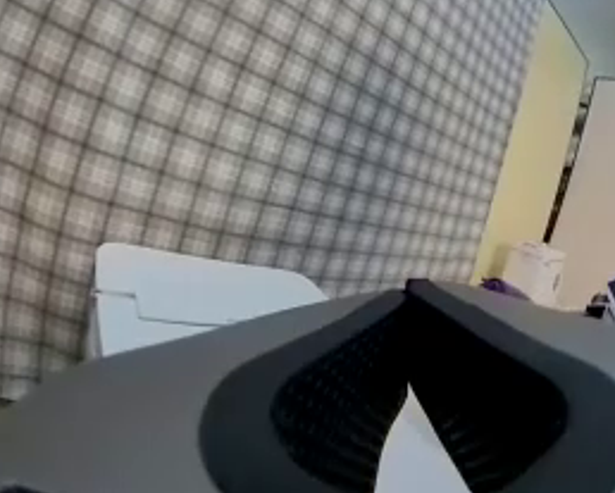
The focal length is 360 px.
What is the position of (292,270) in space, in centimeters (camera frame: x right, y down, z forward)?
(-3.8, 5.9, 93.6)

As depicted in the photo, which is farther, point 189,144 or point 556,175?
point 556,175

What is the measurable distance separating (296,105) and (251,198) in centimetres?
22.7

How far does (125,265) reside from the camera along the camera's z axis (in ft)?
1.784

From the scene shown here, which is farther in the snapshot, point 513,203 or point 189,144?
point 513,203

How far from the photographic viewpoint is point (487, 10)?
949mm

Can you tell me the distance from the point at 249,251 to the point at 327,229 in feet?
0.695

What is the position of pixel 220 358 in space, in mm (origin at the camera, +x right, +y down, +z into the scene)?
(-20, 25, 87)

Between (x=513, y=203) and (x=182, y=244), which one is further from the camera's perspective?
(x=513, y=203)

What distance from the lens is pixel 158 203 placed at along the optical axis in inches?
27.96

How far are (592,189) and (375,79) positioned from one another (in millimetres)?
1636

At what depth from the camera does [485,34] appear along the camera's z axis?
3.237 ft

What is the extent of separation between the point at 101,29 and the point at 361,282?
88.8 cm

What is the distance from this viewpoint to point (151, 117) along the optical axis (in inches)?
25.22

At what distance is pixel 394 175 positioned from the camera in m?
1.000

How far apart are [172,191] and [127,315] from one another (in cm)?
32.6

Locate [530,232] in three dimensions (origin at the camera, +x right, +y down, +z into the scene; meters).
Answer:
(1.111, -0.012, 1.636)

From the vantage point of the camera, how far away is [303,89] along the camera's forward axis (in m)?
0.752

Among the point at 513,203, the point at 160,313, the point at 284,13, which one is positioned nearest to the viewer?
the point at 160,313

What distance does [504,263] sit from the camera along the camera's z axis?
1.554 meters

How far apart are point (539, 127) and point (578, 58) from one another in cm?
62.4

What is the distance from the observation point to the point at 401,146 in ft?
3.197

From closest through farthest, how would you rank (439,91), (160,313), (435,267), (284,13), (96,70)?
1. (160,313)
2. (96,70)
3. (284,13)
4. (439,91)
5. (435,267)
